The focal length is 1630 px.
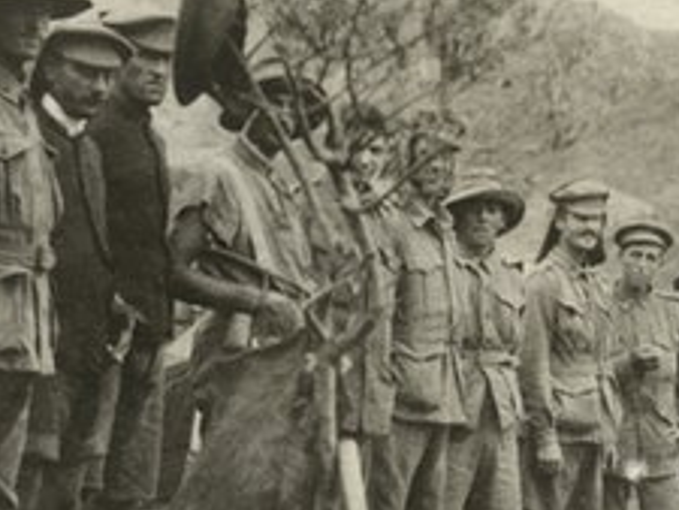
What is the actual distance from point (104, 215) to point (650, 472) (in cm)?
347

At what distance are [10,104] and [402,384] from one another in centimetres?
224

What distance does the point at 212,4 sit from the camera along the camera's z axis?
4.69 meters

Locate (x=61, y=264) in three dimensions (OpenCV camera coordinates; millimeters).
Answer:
(-889, 30, 5370)

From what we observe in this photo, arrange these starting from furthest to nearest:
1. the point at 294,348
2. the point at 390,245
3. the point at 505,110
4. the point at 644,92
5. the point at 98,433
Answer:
the point at 644,92 > the point at 505,110 > the point at 390,245 > the point at 98,433 > the point at 294,348

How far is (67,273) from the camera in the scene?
534cm

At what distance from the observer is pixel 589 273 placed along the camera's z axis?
7952 millimetres

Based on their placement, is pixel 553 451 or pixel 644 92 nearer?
pixel 553 451

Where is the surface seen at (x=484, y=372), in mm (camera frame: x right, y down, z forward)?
(640, 520, 7192)

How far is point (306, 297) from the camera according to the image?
4942 mm

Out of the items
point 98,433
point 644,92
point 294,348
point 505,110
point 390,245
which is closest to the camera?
point 294,348

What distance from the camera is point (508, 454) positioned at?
23.8ft

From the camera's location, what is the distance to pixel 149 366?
557 centimetres

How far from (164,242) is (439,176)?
181cm

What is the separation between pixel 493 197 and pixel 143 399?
2.32 meters

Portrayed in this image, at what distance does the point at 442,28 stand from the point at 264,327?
3.47ft

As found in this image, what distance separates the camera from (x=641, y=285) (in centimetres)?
810

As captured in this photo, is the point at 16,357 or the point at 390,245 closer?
the point at 16,357

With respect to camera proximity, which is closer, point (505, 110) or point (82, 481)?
point (82, 481)

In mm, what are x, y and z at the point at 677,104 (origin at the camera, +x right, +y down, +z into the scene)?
(7368, -3301, 35251)

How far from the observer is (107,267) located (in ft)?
17.7

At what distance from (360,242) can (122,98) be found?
1.46 m

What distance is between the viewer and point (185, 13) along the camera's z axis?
475 centimetres
